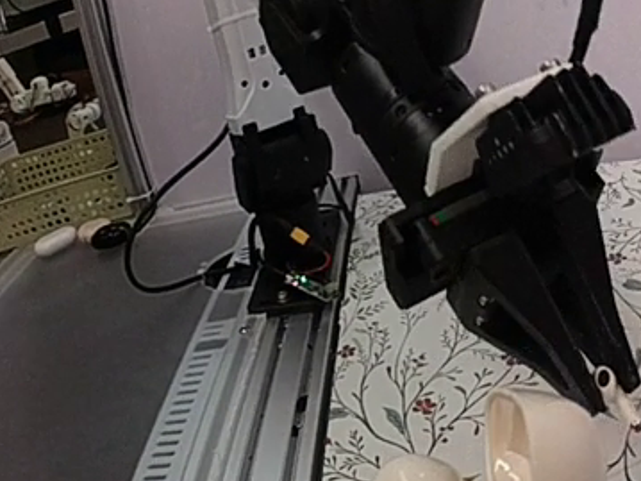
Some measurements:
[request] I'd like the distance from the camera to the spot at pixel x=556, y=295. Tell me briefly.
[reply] Looks like 8.6 inches.
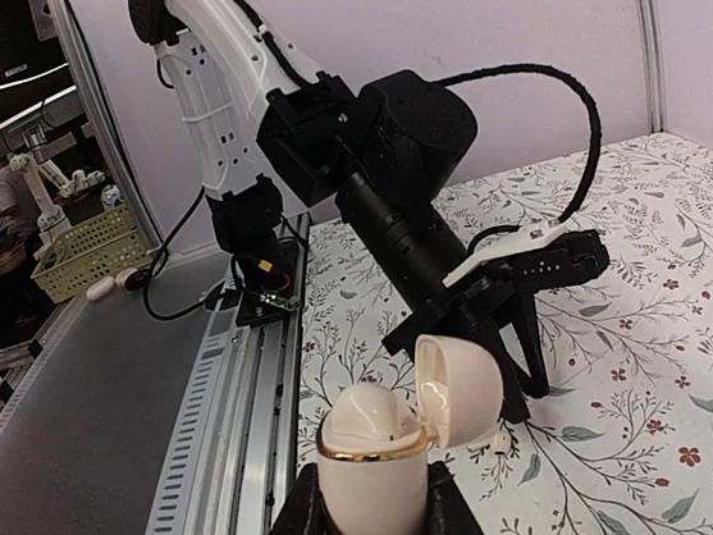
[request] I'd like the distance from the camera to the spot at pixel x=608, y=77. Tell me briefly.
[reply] Looks like 26.9 inches.
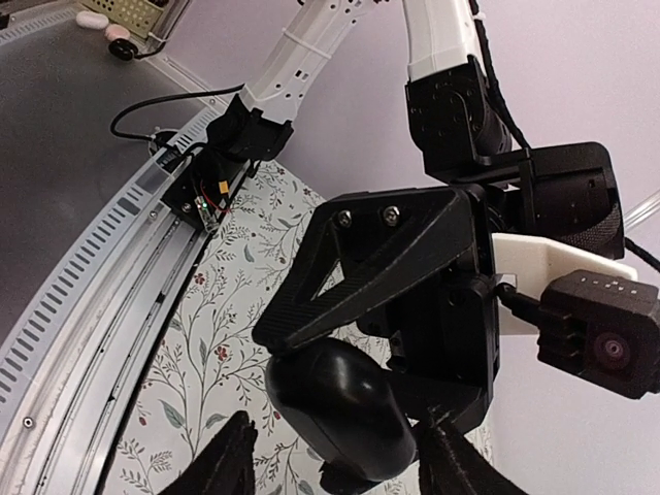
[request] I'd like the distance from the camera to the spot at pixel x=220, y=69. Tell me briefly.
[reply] Looks like 23.0 inches.
